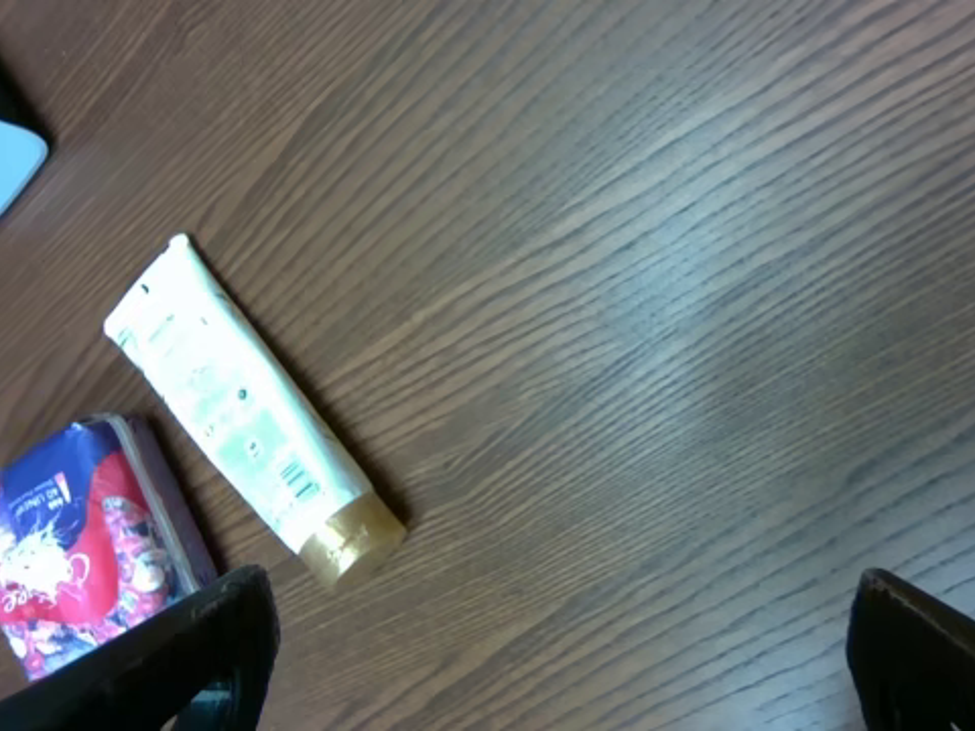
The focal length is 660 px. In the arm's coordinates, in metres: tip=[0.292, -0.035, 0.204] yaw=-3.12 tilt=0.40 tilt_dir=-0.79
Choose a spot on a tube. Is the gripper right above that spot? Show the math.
Tube: at (179, 327)
Spot straight below the gripper: (694, 377)
Gap right in the image ≈ -0.275 m
Gap up in the image ≈ 0.015 m
Image right, in the arm's axes = (cos(yaw), sin(yaw)) = (cos(-3.12), sin(-3.12)) = (-1.000, -0.022)
Image up, in the arm's axes = (-sin(yaw), cos(yaw)) = (0.022, -1.000)
Move = gap right · image right + gap up · image up = -0.275 · (-1.000, -0.022) + 0.015 · (0.022, -1.000) = (0.275, -0.009) m
New position = tip + move = (0.292, -0.035) + (0.275, -0.009) = (0.567, -0.044) m
Length of the move = √(0.275² + (-0.009)²) = 0.275 m
Lined up (within 0.02 m)? 0.275 ≥ 0.02, so no
